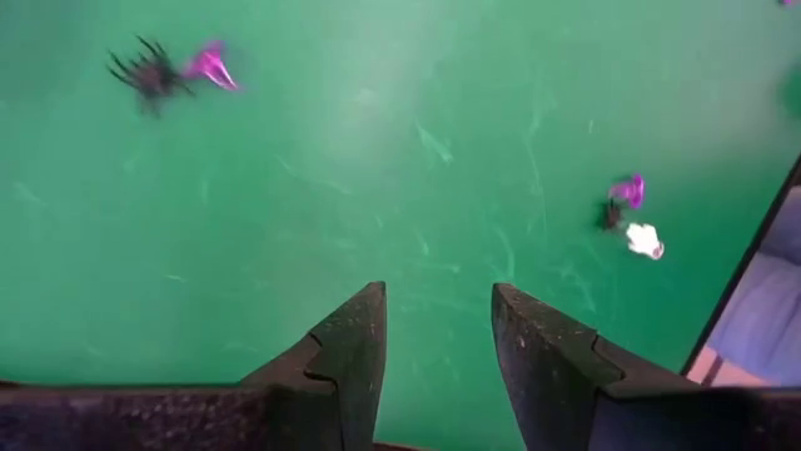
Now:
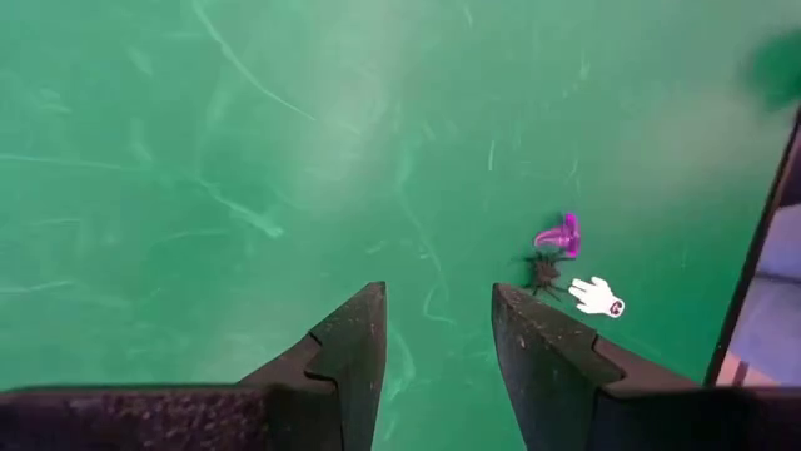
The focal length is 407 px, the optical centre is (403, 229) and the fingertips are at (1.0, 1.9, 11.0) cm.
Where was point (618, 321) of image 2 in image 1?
[657, 262]
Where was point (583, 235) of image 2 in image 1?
[644, 191]
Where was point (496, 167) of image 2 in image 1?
[593, 131]
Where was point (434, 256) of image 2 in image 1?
[541, 191]
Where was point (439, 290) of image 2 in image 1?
[540, 217]
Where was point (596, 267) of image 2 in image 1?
[648, 217]
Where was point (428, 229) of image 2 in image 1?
[540, 168]
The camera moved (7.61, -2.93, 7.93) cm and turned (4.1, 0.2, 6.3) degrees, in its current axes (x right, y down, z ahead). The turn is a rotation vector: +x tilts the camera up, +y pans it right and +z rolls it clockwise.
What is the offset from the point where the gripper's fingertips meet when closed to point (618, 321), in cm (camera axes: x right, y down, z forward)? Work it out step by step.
Match in image 1: (657, 262)
Lens distortion: small
With the camera's turn undone = (657, 262) rotated by (-4.1, -0.2, -6.3) degrees = (660, 263)
Parallax in y = 263 − 321 = -58 px
Pixels from centre = 263 − 229 = 34 px
Depth = (focal length × move down − pixels from centre × move ahead) ÷ parallax = (407 × (-2.93) − 34 × 7.93) ÷ (-58) = (-1192.51 − 269.62) ÷ (-58) = -1462.13 ÷ (-58) = 25.2 cm
Right of the camera ≈ 13.5 cm
Down from the camera ≈ 5.8 cm
From the fingertips = (right, down, depth) − fingertips = (13.5, 5.8, 25.2) − (1.0, 1.9, 11.0) = (12.5, 3.9, 14.2) cm
If I closed now, would that point be between the fingertips? no
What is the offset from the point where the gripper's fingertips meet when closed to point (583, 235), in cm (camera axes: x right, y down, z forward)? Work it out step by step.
Match in image 1: (644, 191)
Lens distortion: small
With the camera's turn undone = (644, 191) rotated by (-4.1, -0.2, -6.3) degrees = (637, 194)
Parallax in x = 637 − 583 = 54 px
Pixels from centre = 637 − 403 = 234 px
Depth = (focal length × move right − pixels from centre × move ahead) ÷ parallax = (407 × 7.61 − 234 × 7.93) ÷ 54 = (3097.27 − 1855.62) ÷ 54 = 1241.65 ÷ 54 = 23.0 cm
Right of the camera = (x − centre x) × depth ÷ focal length = (583 − 403) × 23.0 ÷ 407 = 10.2 cm
Down from the camera = (y − centre y) × depth ÷ focal length = (235 − 229) × 23.0 ÷ 407 = 0.3 cm
From the fingertips = (right, down, depth) − fingertips = (10.2, 0.3, 23.0) − (1.0, 1.9, 11.0) = (9.2, -1.6, 12.0) cm
If I closed now, would that point be between the fingertips? no
